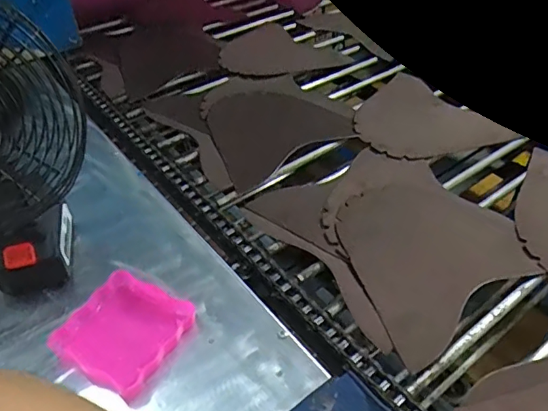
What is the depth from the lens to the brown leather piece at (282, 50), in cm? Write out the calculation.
Opposite edges: (222, 67), (342, 54)
Physical span across the line of sight ~ 24.8 cm
Apparent span = sqrt((342 - 222)**2 + (67 - 54)**2) = 121 px
Focal length ~ 490 px
Depth = focal length * physical span / apparent span = 490 * 24.8 / 121 = 100.4 cm
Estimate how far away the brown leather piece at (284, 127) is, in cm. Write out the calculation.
Opposite edges: (229, 177), (353, 111)
Physical span across the line of sight ~ 24.7 cm
Apparent span = sqrt((353 - 229)**2 + (177 - 111)**2) = 140 px
Depth = focal length * physical span / apparent span = 490 * 24.7 / 140 = 86.5 cm
